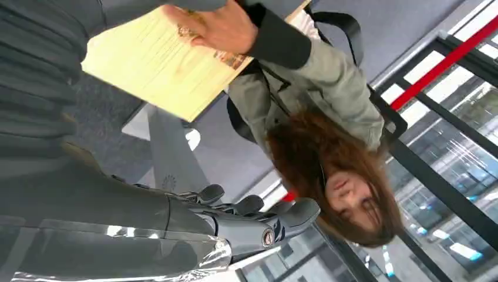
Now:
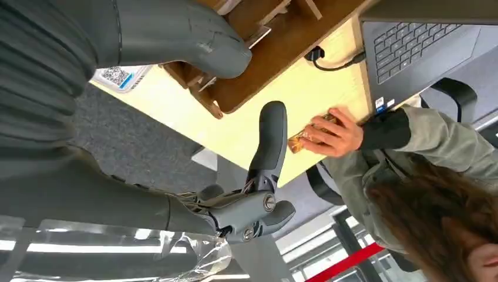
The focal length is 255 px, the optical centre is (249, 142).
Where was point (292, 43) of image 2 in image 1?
out of view
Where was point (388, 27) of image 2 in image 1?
out of view
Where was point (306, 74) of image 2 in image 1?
out of view
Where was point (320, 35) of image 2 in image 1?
out of view
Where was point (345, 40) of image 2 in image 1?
out of view
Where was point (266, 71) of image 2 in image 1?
out of view
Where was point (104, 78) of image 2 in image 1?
out of view
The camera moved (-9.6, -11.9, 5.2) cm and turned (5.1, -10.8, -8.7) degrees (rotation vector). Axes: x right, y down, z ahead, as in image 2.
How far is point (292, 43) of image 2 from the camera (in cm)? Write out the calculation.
Same point in image 1: out of view, so can't triangulate
Depth ≈ 18.6 cm
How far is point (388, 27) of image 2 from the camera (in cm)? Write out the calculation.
Same point in image 1: out of view, so can't triangulate
Depth ≈ 35.4 cm
